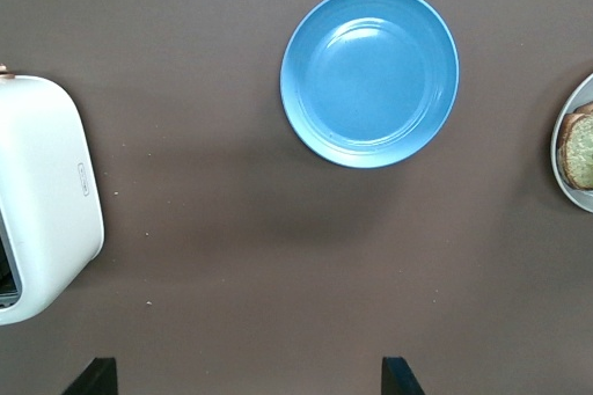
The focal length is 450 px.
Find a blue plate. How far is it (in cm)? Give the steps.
Location: (370, 70)
Opposite edges: (280, 76), (458, 76)
Size in pixels = 458 - 280 = 178 px
Physical size ≈ 19.7 cm
Distance = focal length × physical size / size in pixels = 450 × 19.7 / 178 = 49.8 cm
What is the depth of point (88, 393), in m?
0.13
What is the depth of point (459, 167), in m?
0.56
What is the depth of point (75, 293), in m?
0.60
